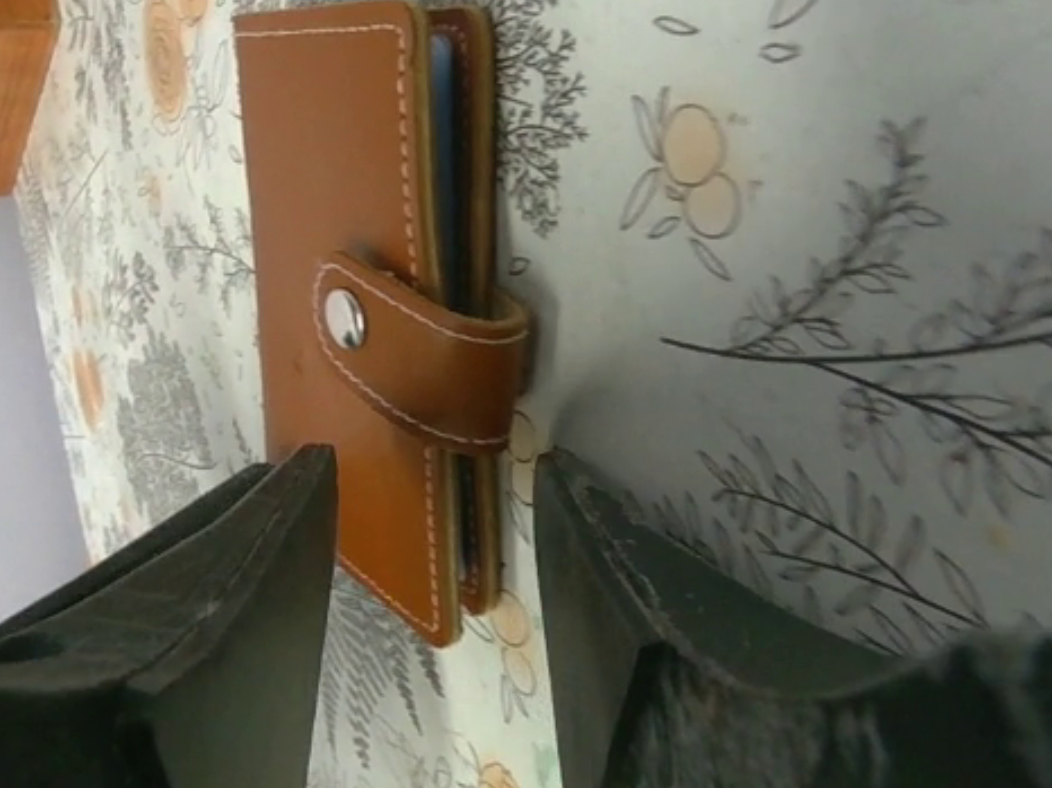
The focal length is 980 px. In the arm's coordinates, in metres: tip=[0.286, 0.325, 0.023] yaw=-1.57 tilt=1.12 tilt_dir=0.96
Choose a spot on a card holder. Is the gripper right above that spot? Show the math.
Card holder: at (393, 335)
Spot straight below the gripper: (440, 470)
Gap right in the picture ~ -0.008 m
Gap up in the picture ~ 0.020 m
Picture right, in the arm's axes = (cos(yaw), sin(yaw)) = (cos(-1.57), sin(-1.57)) = (0.001, -1.000)
Picture up, in the arm's axes = (-sin(yaw), cos(yaw)) = (1.000, 0.001)
Move = gap right * picture right + gap up * picture up = -0.008 * (0.001, -1.000) + 0.020 * (1.000, 0.001) = (0.020, 0.008) m
Target = tip + move = (0.286, 0.325) + (0.020, 0.008) = (0.306, 0.333) m
Length of the move = sqrt(0.020**2 + 0.008**2) = 0.022 m
Lined up (within 0.02 m)? 0.022 >= 0.02, so no
